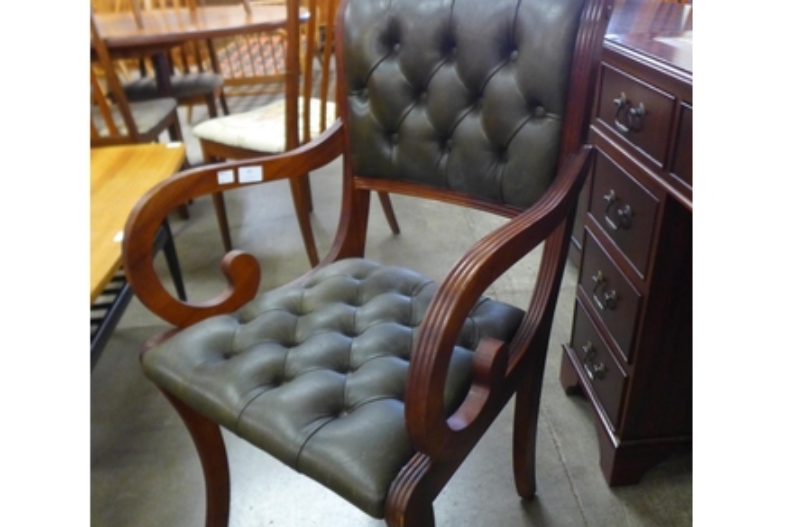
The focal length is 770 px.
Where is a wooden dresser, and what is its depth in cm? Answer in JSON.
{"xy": [637, 242], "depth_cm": 115.2}
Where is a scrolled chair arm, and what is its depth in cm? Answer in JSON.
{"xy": [459, 309], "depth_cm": 84.6}
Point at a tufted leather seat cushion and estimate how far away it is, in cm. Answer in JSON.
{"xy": [323, 370], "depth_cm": 101.5}
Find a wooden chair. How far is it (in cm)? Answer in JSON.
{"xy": [383, 325], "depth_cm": 108.5}
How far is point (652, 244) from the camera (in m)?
1.107
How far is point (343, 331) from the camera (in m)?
1.101
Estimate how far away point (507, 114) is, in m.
1.072
